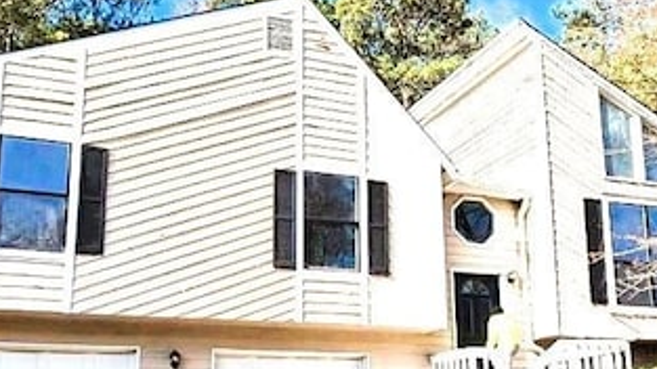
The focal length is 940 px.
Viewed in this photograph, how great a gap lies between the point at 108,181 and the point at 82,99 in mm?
1096

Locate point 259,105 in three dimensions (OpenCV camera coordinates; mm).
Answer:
(-923, -1054, 12794)

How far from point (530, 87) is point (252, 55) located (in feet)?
15.6

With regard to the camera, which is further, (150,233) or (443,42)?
(443,42)

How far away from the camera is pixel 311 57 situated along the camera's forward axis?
13318mm

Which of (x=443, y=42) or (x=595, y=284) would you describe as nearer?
(x=595, y=284)

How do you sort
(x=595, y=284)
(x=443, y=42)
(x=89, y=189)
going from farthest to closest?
(x=443, y=42)
(x=595, y=284)
(x=89, y=189)

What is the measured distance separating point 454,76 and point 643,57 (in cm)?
399

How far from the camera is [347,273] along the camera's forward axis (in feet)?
40.8

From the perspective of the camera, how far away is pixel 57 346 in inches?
458

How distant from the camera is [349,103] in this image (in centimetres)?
1330

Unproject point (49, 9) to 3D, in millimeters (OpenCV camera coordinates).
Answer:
(-6190, -3884, 21565)

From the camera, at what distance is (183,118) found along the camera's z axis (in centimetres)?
1237

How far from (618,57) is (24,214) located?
9.96 meters

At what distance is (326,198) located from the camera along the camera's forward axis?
12.7 meters

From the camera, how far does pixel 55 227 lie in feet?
37.4

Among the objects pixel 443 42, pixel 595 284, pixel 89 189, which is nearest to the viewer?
pixel 89 189

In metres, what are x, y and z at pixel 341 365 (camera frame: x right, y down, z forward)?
(0.18, 2.51, 12.86)

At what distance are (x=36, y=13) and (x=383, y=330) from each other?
11167 mm

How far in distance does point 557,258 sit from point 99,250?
6.69 m

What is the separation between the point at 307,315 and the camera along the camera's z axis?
12.1 meters

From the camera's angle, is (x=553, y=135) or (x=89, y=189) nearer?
(x=89, y=189)

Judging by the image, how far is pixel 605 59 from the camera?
18254 mm
